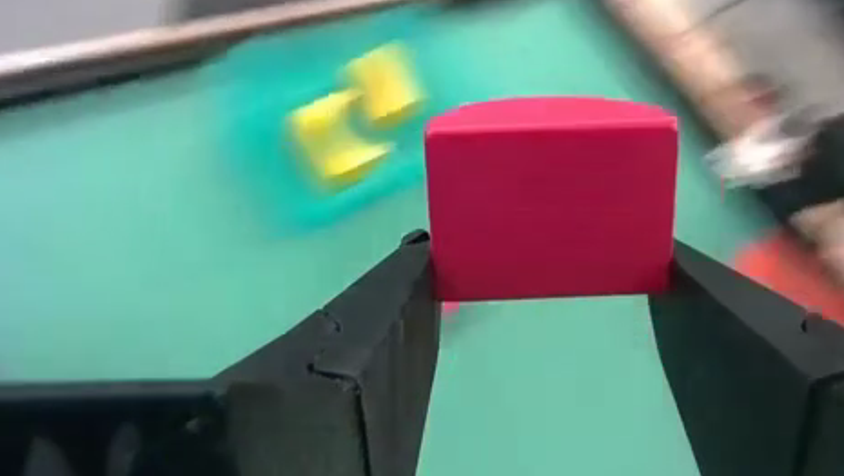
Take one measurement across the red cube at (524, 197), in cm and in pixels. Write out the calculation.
True size ≈ 3.8 cm
Edges: (429, 202), (674, 191)
Size in pixels = √((674 − 429)² + (202 − 191)²) = 245 px
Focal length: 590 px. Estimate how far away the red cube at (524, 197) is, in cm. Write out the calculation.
Depth = focal length × true size / size in pixels = 590 × 3.8 / 245 = 9.2 cm
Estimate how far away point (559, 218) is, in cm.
9.0
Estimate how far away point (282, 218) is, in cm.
41.9
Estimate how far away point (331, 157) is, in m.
0.443
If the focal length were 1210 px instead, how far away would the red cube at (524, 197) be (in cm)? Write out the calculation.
Depth = focal length × true size / size in pixels = 1210 × 3.8 / 245 = 18.8 cm
